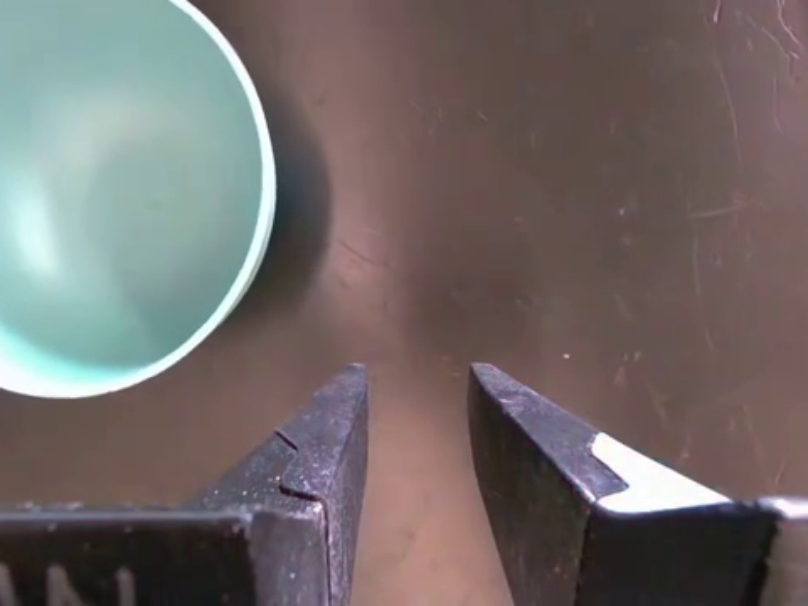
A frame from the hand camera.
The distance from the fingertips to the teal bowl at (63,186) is 22 cm.
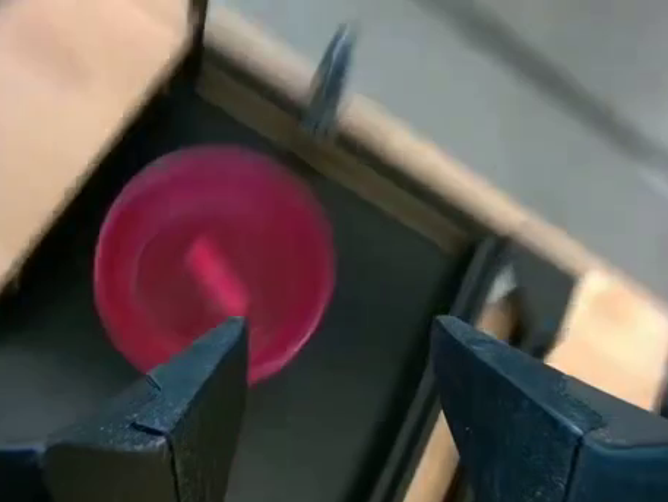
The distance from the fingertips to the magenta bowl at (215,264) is 17 cm.
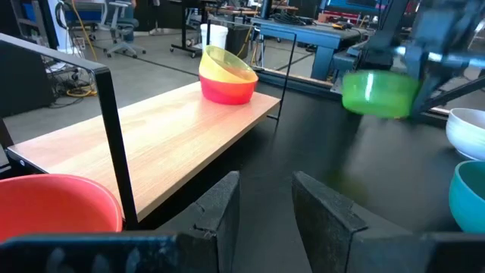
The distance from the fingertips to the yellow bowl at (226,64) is 40 cm.
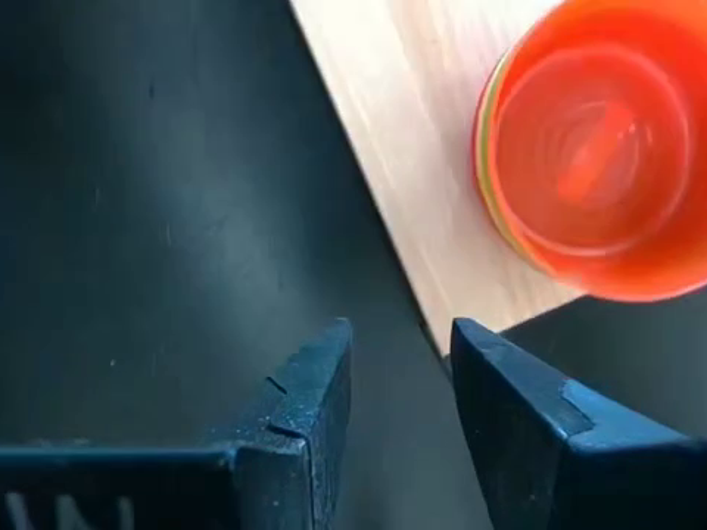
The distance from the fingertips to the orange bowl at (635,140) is 18 cm.
